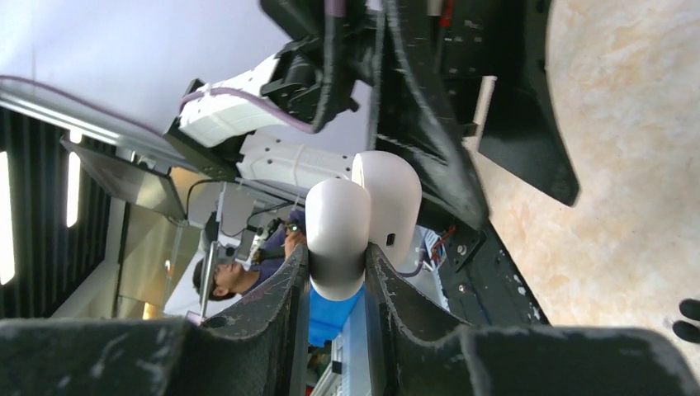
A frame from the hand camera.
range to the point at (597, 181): 13.0 in.
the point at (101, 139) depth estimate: 31.8 in.
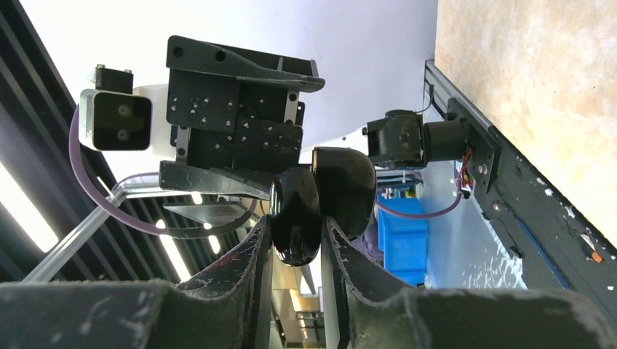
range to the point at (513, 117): 14.1 in.
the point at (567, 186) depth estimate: 10.8 in.
